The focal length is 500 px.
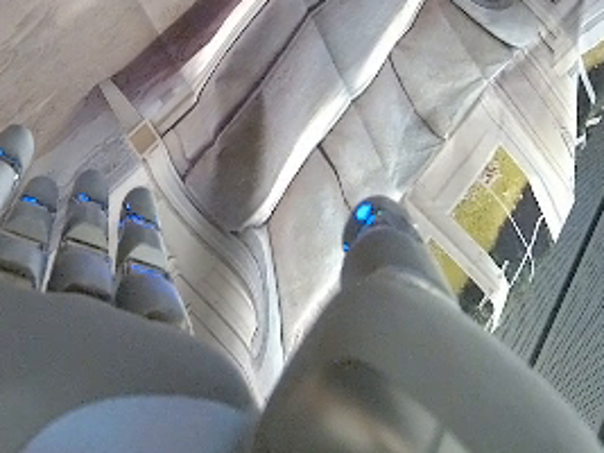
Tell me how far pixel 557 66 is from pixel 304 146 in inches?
19.55

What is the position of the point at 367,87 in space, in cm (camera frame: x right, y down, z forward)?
(7.9, -17.5, 71.2)

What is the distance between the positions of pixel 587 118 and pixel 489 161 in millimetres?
288

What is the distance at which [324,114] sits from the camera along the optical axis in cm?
64.1

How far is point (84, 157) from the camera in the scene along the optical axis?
1.310 ft

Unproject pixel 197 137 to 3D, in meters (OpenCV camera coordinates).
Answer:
(-0.103, -0.081, 0.481)

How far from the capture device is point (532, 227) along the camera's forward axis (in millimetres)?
859

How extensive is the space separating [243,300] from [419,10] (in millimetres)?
513

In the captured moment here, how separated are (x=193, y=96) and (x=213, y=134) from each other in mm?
51

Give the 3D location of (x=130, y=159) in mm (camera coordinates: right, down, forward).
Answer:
(-155, -55, 427)

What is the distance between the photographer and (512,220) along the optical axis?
0.82m

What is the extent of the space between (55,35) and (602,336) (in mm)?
1670

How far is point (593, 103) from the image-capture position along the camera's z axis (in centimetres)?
101.4

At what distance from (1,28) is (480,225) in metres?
0.66

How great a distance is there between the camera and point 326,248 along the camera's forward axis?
652 millimetres

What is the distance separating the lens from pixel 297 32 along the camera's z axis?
595 mm

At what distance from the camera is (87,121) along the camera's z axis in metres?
0.40

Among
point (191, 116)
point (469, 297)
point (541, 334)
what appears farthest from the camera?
point (541, 334)

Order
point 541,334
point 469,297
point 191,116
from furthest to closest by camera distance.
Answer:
point 541,334
point 469,297
point 191,116

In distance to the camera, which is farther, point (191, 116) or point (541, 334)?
point (541, 334)

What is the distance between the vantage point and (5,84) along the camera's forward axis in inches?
13.68
